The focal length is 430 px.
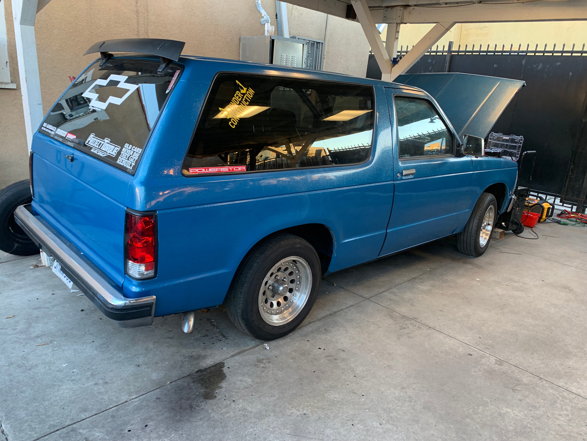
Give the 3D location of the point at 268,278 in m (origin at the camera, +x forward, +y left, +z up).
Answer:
(3.11, 0.18, -0.42)

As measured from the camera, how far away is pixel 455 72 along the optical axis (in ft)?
30.2

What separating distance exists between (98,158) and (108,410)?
151cm

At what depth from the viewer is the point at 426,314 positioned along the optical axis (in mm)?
3912

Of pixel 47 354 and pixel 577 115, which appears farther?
pixel 577 115

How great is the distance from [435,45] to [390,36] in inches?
351

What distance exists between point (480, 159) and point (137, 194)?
397 centimetres

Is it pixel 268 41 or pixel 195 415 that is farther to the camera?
pixel 268 41

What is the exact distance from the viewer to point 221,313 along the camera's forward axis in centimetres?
367

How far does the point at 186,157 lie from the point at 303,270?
1368 mm

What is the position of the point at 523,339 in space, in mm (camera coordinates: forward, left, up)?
(3596, -1927, -999)

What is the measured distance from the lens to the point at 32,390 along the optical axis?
102 inches

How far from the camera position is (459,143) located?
4.54 m

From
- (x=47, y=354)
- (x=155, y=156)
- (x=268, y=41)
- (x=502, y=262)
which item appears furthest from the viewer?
(x=268, y=41)

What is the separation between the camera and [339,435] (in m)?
2.44

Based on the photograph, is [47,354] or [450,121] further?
[450,121]

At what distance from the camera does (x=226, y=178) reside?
8.61 ft

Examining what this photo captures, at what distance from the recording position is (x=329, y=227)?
131 inches

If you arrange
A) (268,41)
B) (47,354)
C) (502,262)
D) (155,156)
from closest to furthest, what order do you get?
(155,156) → (47,354) → (502,262) → (268,41)

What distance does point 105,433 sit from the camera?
7.63 ft

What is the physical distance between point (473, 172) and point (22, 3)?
15.2ft

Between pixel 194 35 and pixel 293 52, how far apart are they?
5.55 ft

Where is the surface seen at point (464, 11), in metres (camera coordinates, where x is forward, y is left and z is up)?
(6.46, -2.59, 3.14)
